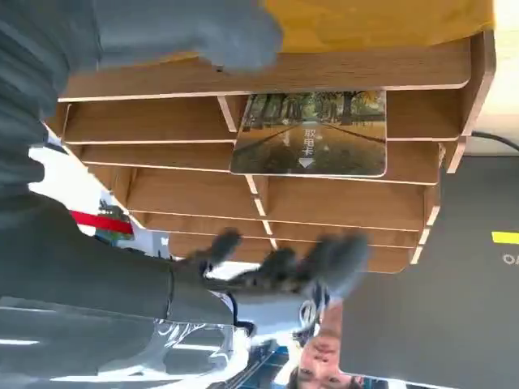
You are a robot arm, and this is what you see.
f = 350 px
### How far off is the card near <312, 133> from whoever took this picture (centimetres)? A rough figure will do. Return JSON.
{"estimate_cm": 13}

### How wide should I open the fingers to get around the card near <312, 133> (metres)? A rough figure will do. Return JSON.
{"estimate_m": 0.05}

